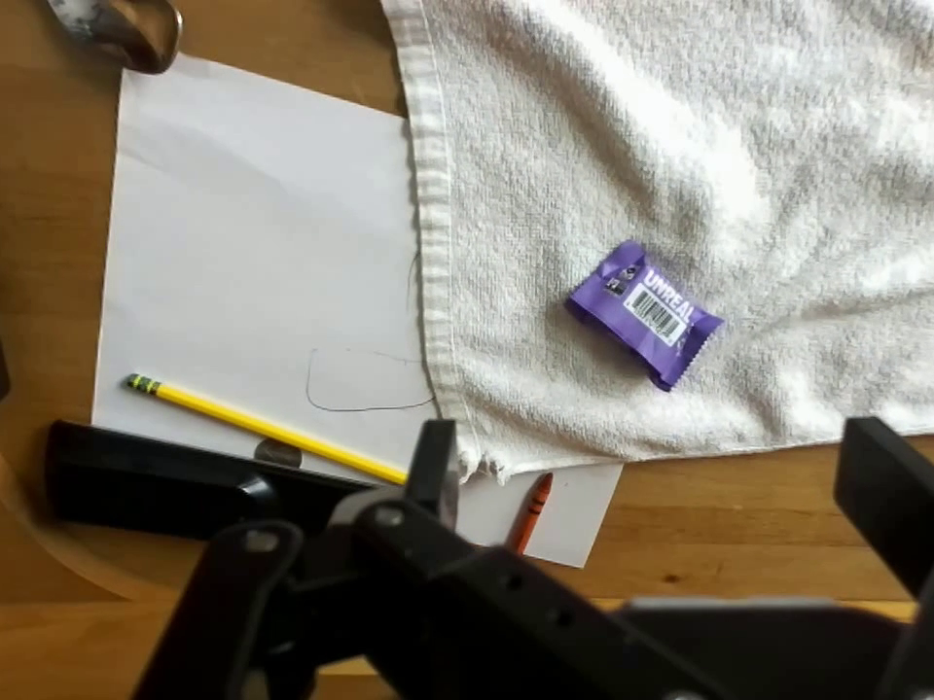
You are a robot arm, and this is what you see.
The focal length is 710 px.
the paper at column 261, row 293 span across: 148 mm
the white towel at column 857, row 158 camera range: 339 mm
the yellow pencil at column 139, row 382 observed depth: 363 mm
